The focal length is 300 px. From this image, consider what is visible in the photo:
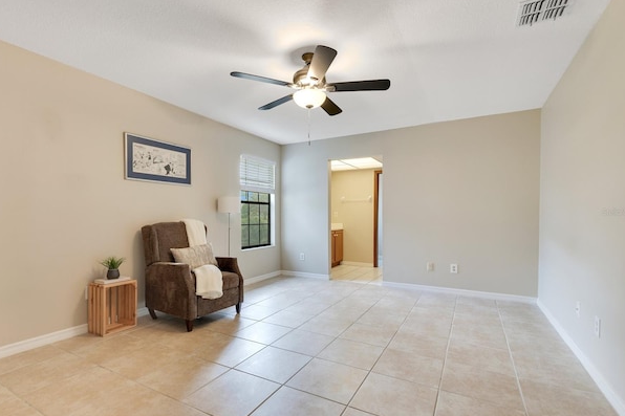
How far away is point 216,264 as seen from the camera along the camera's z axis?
367cm

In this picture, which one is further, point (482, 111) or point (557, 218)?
point (482, 111)

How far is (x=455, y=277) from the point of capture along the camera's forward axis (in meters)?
4.44

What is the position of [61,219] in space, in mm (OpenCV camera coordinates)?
(-2338, 109, 2713)

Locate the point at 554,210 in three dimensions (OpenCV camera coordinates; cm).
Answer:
(260, 3, 330)

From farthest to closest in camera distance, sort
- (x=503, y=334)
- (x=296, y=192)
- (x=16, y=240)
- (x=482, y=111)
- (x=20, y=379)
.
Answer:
(x=296, y=192)
(x=482, y=111)
(x=503, y=334)
(x=16, y=240)
(x=20, y=379)

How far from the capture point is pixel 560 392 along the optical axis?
200 cm

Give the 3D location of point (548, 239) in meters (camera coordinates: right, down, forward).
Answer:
(2.69, 0.36, 3.49)

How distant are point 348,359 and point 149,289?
2.26 m

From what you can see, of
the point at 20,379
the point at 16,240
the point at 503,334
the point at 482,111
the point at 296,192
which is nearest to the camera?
the point at 20,379

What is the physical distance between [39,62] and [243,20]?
1972 mm

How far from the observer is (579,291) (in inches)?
98.9

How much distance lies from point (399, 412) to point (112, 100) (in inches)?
149

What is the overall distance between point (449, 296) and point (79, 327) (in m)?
4.49

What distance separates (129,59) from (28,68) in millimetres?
824

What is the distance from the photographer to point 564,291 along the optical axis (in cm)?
289

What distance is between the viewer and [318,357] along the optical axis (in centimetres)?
242

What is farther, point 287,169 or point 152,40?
point 287,169

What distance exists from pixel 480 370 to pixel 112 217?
3668 millimetres

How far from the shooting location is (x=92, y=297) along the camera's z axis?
2823 mm

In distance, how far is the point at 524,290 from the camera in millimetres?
4047

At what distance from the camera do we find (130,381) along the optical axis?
201 centimetres
